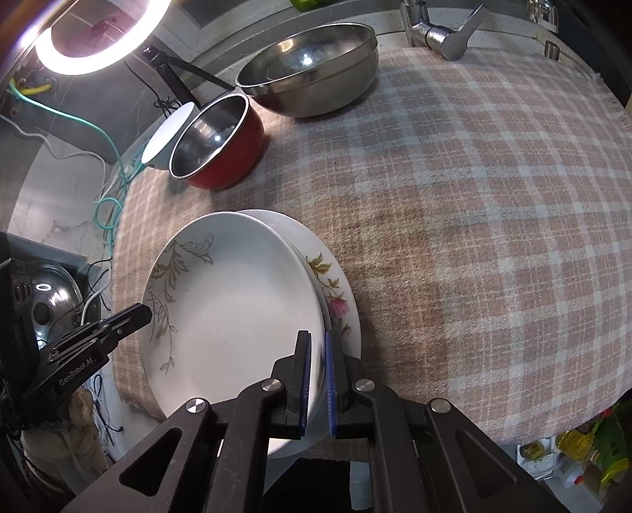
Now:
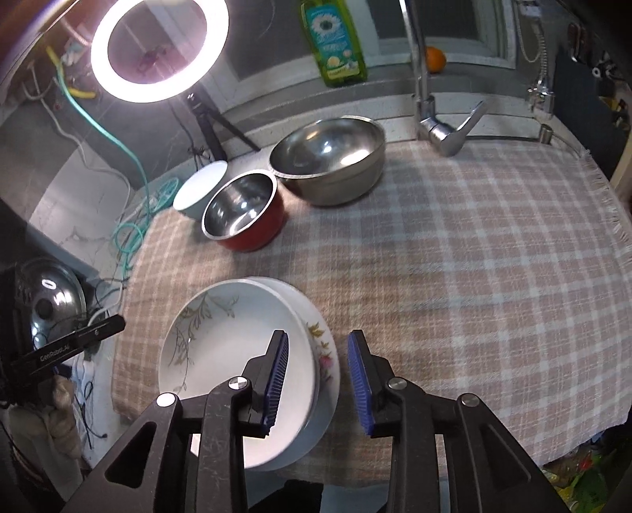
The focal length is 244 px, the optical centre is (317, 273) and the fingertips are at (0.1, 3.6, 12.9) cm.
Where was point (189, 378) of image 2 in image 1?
[175, 352]
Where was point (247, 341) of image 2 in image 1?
[236, 293]
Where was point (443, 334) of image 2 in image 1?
[486, 256]
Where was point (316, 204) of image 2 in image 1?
[300, 116]
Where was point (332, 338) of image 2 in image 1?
[343, 273]
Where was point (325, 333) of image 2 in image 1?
[332, 267]
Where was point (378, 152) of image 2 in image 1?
[367, 45]
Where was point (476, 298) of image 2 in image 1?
[517, 210]
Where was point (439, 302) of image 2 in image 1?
[476, 215]
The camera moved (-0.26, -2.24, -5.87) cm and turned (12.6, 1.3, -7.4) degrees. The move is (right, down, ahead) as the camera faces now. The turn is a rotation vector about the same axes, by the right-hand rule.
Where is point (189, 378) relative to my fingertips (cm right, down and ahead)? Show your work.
Same point in image 1: (175, 352)
Lens distortion: noticeable, but triangulation still works here
With the camera's turn undone = (175, 352) rotated by (-12.6, -1.3, 7.4) degrees = (140, 396)
Shift in x = 140 - 189 = -49 px
Pixels from centre = 140 - 317 = -177 px
Depth = (focal length · move right - pixels from centre · move ahead) / shift = (244 · (-0.26) - (-177) · (-5.87)) / (-49) = (-63.44 - 1038.99) / (-49) = -1102.43 / (-49) = 22.5 cm
Right of the camera ≈ -14.3 cm
Down from the camera ≈ 11.8 cm
Offset = (right, down, depth) - fingertips = (-14.3, 11.8, 22.5) - (0.1, 3.6, 12.9) = (-14.4, 8.2, 9.6) cm
Would the fingertips close on that exact spot? no
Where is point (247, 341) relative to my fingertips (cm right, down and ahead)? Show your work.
Same point in image 1: (236, 293)
Lens distortion: small
With the camera's turn undone = (236, 293) rotated by (-12.6, -1.3, 7.4) degrees = (221, 337)
Shift in x = 221 - 247 = -26 px
Pixels from centre = 221 - 317 = -96 px
Depth = (focal length · move right - pixels from centre · move ahead) / shift = (244 · (-0.26) - (-96) · (-5.87)) / (-26) = (-63.44 - 563.52) / (-26) = -626.96 / (-26) = 24.1 cm
Right of the camera ≈ -7.3 cm
Down from the camera ≈ 7.1 cm
Offset = (right, down, depth) - fingertips = (-7.3, 7.1, 24.1) - (0.1, 3.6, 12.9) = (-7.4, 3.5, 11.2) cm
Would the fingertips close on that exact spot? no
